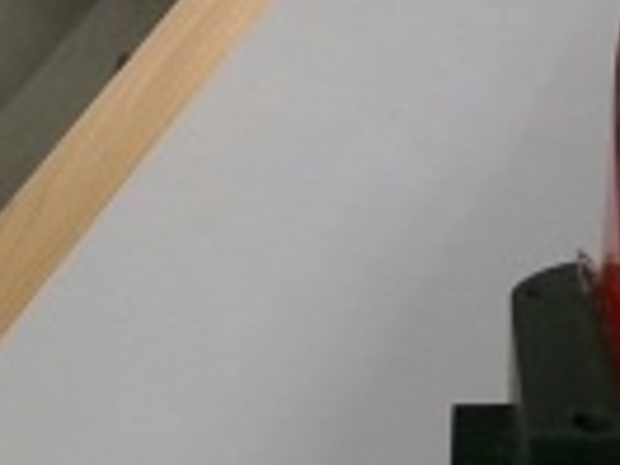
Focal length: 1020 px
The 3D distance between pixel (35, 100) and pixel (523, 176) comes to 143 cm.
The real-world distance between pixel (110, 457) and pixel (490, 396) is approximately 15 cm.
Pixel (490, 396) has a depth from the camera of 33 cm.
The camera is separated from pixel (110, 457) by 39 cm.
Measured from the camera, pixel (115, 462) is 38 cm away.
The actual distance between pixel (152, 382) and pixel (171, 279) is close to 5 cm.
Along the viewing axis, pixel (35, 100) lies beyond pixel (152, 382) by 131 cm.
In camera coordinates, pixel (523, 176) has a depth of 38 cm.
